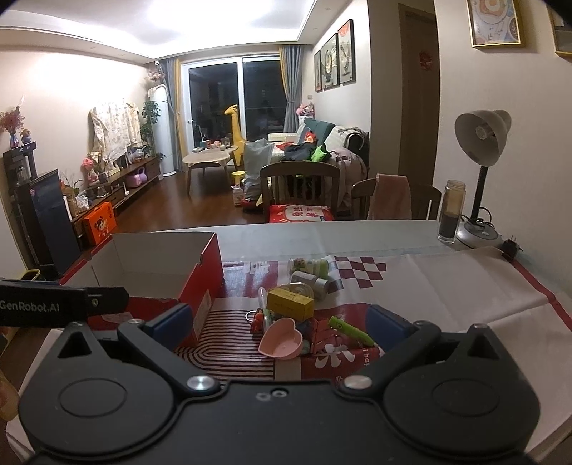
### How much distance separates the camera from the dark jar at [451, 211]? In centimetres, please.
Roughly 65.0 centimetres.

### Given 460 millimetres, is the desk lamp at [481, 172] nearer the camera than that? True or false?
False.

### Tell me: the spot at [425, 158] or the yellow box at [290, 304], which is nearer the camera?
Should be the yellow box at [290, 304].

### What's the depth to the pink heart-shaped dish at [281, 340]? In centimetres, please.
Somewhere near 39.6 centimetres.

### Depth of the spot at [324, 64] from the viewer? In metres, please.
It's roughly 3.136 metres from the lens.

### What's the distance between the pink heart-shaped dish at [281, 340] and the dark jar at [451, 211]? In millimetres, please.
Around 605 millimetres.

